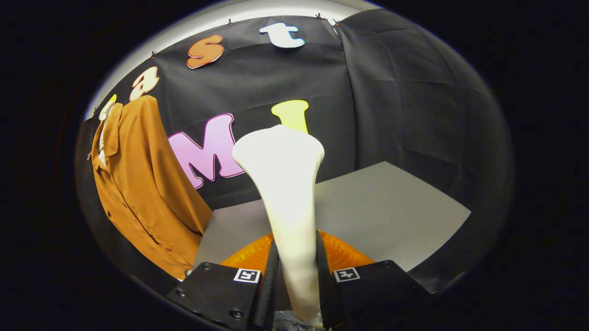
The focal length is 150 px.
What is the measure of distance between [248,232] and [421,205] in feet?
1.177

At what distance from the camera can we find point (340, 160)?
0.877 m

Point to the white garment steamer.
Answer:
(288, 193)

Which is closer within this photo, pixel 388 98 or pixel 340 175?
pixel 388 98

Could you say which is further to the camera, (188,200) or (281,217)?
(188,200)

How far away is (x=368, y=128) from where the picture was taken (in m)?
0.780

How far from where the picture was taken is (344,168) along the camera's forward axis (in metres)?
0.912

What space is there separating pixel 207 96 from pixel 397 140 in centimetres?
98.6

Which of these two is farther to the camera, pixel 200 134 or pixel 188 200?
pixel 200 134

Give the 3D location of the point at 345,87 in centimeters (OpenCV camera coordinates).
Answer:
(27.3, -55.4, 70.4)

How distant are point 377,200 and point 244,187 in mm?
632

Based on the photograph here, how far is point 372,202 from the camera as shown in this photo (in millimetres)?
276

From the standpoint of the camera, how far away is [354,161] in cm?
91.9

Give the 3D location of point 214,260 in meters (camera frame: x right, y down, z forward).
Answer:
(-0.157, 0.191, 0.199)

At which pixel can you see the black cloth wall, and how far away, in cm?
(405, 105), 53.9 cm

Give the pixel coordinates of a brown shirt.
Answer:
(142, 183)

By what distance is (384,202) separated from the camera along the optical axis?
268 mm

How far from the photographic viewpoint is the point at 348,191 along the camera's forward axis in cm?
33.2

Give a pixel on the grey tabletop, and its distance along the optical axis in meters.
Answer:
(391, 206), 0.250 meters

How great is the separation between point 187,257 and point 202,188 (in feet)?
1.605

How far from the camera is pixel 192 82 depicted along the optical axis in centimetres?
44.3
